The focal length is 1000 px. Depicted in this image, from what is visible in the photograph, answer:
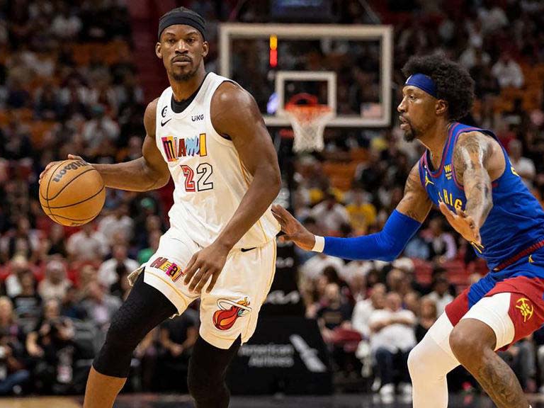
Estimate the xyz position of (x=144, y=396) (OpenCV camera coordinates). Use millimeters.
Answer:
(-1428, 2161, 11245)

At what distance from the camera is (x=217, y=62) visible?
48.5 ft

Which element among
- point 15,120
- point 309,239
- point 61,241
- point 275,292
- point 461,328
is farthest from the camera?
point 15,120

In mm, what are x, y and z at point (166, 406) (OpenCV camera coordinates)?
(-1040, 2000, 9894)

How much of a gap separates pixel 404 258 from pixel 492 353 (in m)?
9.02

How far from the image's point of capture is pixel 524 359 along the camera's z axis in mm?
11989

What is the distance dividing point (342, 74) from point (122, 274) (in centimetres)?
374

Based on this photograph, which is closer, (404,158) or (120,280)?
(120,280)

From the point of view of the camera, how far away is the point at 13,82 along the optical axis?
17.4 m

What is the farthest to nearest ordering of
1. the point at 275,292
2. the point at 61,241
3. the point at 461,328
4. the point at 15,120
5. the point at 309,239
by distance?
1. the point at 15,120
2. the point at 61,241
3. the point at 275,292
4. the point at 309,239
5. the point at 461,328

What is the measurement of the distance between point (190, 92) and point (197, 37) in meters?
0.28

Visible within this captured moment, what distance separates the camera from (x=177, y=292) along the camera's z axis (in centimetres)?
486

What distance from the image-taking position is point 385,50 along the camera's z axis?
1217cm

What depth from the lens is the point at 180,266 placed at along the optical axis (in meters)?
4.90

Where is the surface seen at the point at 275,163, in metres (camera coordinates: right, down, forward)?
(0.02, -0.20, 4.92)

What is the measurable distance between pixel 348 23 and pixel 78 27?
8367 mm

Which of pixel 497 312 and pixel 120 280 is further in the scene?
pixel 120 280

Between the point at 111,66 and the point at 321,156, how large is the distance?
14.5ft

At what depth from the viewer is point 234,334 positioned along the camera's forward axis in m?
5.04

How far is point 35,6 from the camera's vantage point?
19032mm

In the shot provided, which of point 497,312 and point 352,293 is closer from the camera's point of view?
point 497,312

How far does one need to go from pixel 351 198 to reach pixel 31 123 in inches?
220

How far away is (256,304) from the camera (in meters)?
5.11
